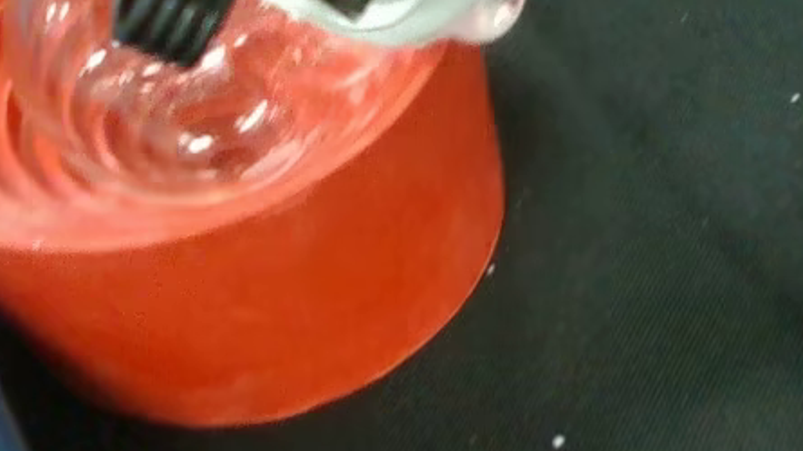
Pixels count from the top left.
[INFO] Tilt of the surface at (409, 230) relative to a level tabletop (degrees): 89 degrees
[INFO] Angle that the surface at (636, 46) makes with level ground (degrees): 0 degrees
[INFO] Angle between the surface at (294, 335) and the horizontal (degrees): 89 degrees
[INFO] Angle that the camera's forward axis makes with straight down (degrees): 40 degrees
